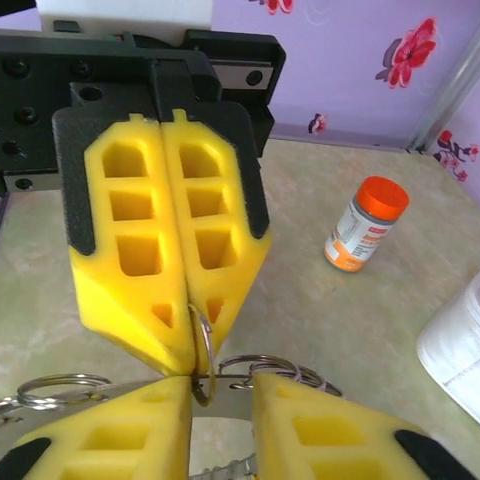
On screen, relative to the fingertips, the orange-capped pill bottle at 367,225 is higher.
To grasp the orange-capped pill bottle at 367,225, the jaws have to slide right.
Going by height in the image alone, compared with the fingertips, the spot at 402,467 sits lower.
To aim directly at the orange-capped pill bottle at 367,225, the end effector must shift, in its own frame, down.
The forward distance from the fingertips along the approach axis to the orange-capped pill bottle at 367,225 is 31.2 cm.
